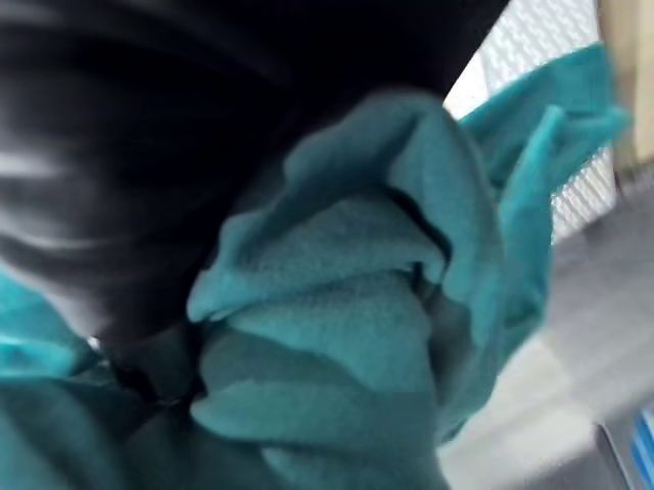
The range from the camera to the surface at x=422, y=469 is 7 centimeters.
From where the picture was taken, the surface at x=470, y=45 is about 6 centimeters away.
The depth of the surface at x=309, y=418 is 6 centimeters.
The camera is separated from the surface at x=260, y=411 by 6 centimeters.
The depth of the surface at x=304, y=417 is 6 centimeters.
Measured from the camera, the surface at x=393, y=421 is 7 centimeters away.
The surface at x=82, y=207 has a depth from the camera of 5 centimeters.
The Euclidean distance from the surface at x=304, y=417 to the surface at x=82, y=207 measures 5 centimeters.
